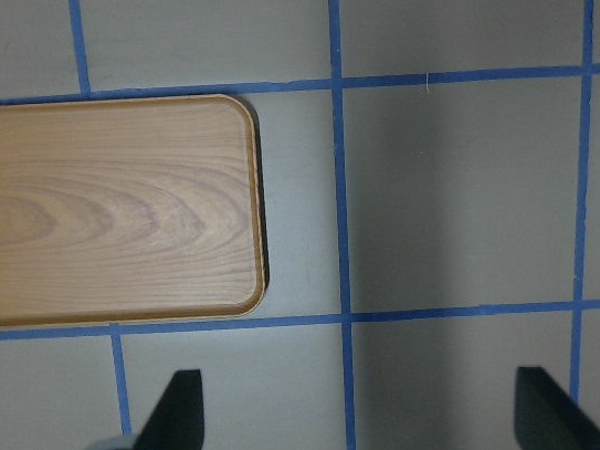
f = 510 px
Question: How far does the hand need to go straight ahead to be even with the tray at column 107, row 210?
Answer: 35.6 cm.

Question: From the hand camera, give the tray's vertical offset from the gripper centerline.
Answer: Target offset 0.6 cm up.

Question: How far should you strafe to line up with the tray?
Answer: Something like 22.2 cm to the left.

